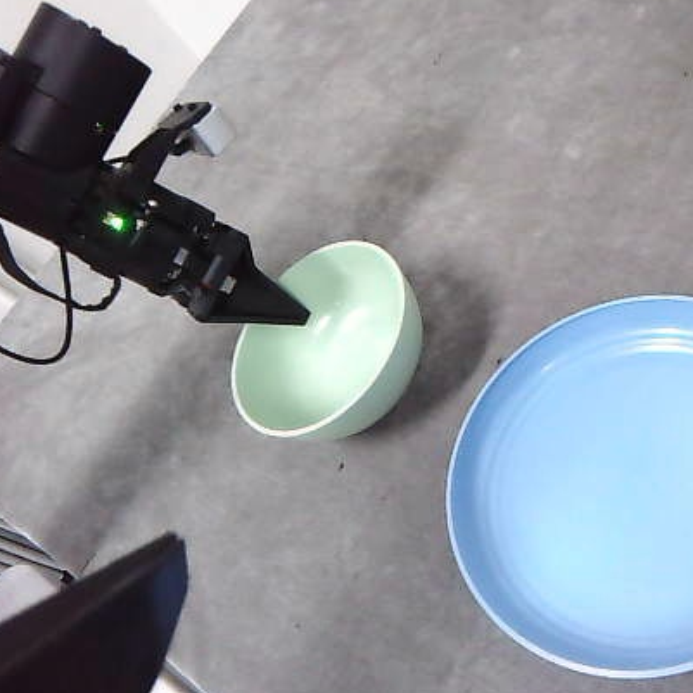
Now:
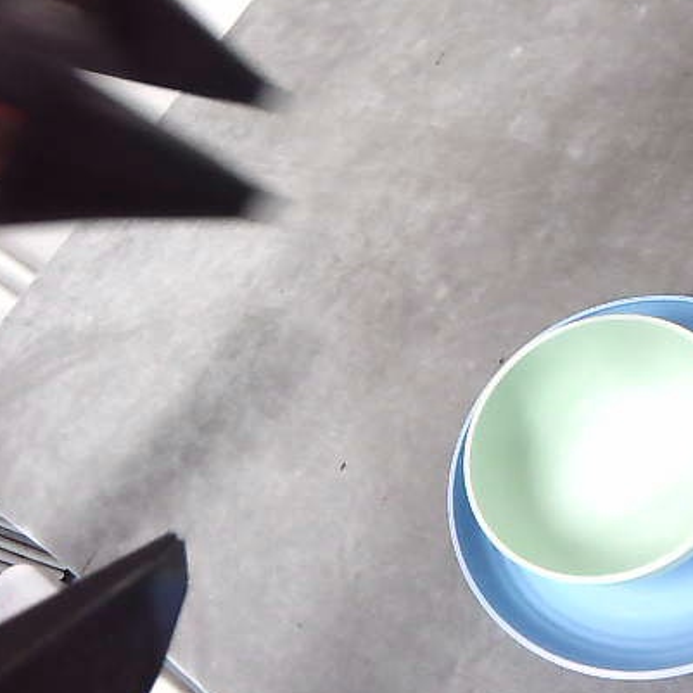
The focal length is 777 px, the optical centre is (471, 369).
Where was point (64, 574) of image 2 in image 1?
[63, 575]
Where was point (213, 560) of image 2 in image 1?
[211, 561]
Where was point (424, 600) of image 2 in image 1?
[422, 600]
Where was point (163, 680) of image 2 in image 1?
[162, 680]
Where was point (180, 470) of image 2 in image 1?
[179, 470]
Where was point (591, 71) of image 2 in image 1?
[589, 71]
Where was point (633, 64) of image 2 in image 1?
[631, 64]
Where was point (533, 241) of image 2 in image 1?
[531, 240]
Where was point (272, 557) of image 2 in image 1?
[270, 557]
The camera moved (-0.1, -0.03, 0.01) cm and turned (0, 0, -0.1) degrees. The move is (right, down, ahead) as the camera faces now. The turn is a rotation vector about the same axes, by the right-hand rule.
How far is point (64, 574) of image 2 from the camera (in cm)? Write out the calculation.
Same point in image 1: (63, 575)
Lens distortion: small
Without the rotation = (63, 575) rotated by (0, 0, 0.1) degrees = (63, 574)
Parallax in x = 63 - 64 = -1 px, too small to triangulate
Estimated depth ~ 57.3 cm
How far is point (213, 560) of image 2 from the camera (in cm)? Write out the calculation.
Same point in image 1: (211, 561)
Lens distortion: small
Without the rotation = (211, 561) rotated by (0, 0, 0.1) degrees = (211, 561)
Parallax in x = 211 - 213 = -2 px, too small to triangulate
Estimated depth ~ 50.1 cm
